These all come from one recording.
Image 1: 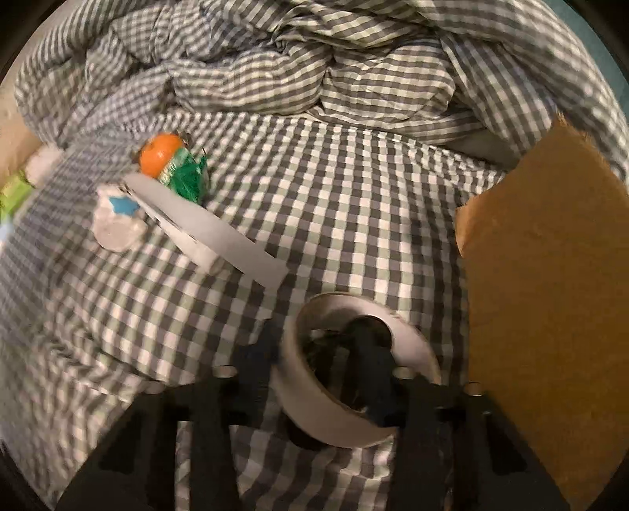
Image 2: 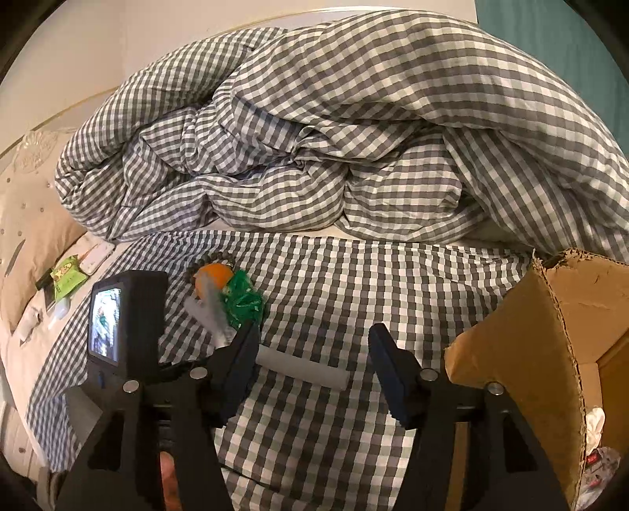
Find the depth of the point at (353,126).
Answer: 27.0 cm
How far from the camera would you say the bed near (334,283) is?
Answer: 30.3 cm
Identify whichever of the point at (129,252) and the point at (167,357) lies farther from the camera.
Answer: the point at (129,252)
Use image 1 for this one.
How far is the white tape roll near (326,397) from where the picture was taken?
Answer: 7.8 cm
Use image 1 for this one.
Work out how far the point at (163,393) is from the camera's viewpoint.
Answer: 6.1 cm
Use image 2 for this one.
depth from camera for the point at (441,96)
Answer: 18.5 cm
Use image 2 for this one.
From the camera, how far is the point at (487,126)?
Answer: 16.5 cm
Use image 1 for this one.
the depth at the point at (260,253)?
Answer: 16.5 cm
